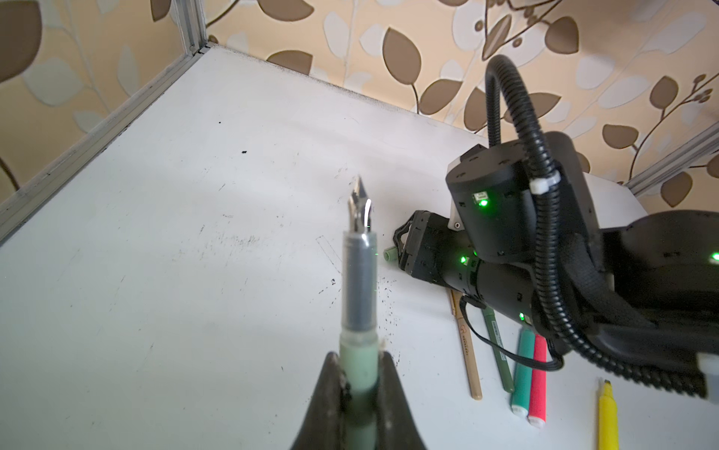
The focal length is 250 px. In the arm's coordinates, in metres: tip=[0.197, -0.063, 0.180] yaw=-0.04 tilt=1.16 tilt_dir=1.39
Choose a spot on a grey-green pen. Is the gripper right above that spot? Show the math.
Grey-green pen: pixel (358, 280)
Spot straight below the gripper: (298, 405)
Error right in the image ≈ -0.013 m, after correcting for the viewing angle (in raw pixels, the point is right of the landing spot)
Error up in the image ≈ 0.014 m
Image right, in the arm's axes = (cos(yaw), sin(yaw)) = (cos(-0.04), sin(-0.04)) = (0.999, -0.040)
Image up, in the arm's axes = (-sin(yaw), cos(yaw)) = (0.040, 0.999)
Move = error right × image right + error up × image up = -0.013 × (0.999, -0.040) + 0.014 × (0.040, 0.999) = (-0.012, 0.015) m
Target = tip + move = (0.197, -0.063) + (-0.012, 0.015) = (0.185, -0.048) m
Distance to move = √((-0.012)² + 0.015²) = 0.019 m
Lined up (within 0.02 m)? 0.019 < 0.02, so yes
